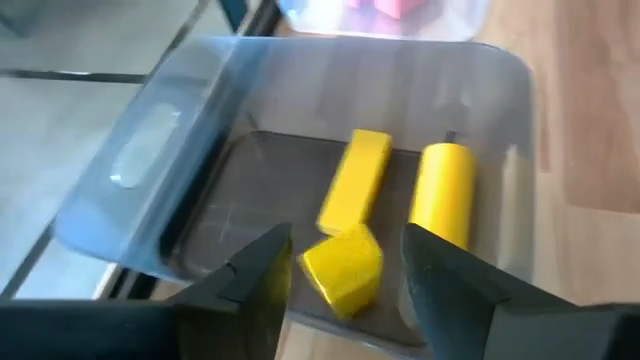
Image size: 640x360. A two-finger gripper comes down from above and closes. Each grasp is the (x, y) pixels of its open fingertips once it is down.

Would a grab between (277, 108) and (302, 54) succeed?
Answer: Yes

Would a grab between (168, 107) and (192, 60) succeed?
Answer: No

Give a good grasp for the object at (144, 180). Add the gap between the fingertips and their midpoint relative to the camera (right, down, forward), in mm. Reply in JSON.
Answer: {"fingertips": [[312, 201], [395, 210]], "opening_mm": 53, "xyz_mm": [19, 14, 202]}

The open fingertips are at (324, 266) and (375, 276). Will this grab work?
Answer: No

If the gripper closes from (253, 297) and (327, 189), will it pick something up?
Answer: No

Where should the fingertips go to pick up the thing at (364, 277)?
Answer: [[325, 238], [383, 315]]

